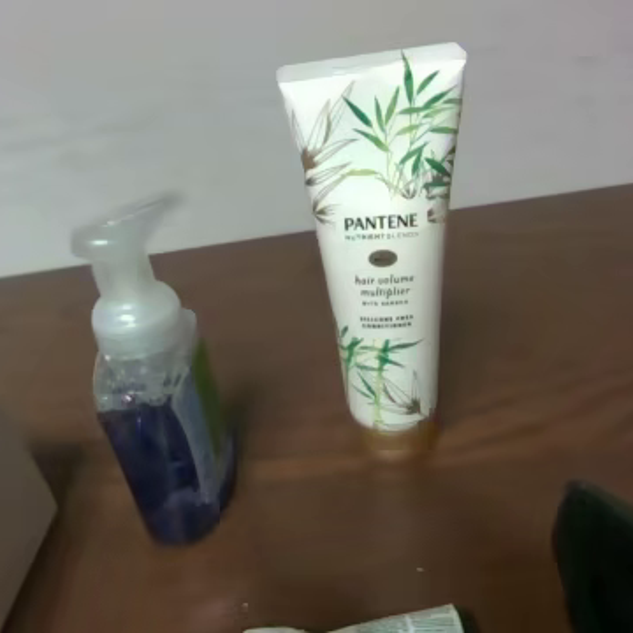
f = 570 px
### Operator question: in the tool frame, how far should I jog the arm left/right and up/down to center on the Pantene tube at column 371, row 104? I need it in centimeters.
Right by 3.9 centimeters, up by 5.3 centimeters

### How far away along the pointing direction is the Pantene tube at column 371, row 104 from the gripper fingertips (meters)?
0.170 meters

